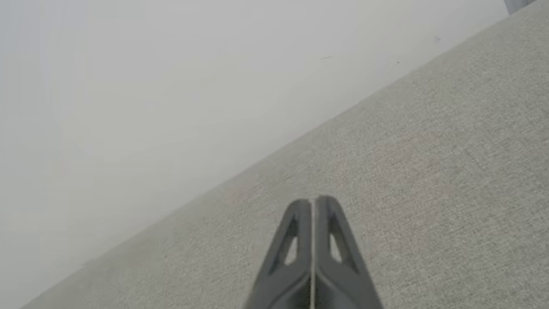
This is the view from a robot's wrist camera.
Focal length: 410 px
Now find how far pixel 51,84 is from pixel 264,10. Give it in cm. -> That's roughly 32.5 centimeters.
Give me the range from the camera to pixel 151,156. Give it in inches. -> Close to 26.1 inches.
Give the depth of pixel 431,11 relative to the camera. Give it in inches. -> I'd estimate 22.4 inches.
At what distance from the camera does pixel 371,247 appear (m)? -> Maybe 0.257 meters.
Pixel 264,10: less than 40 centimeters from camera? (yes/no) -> No
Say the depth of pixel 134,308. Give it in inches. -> 14.9 inches.
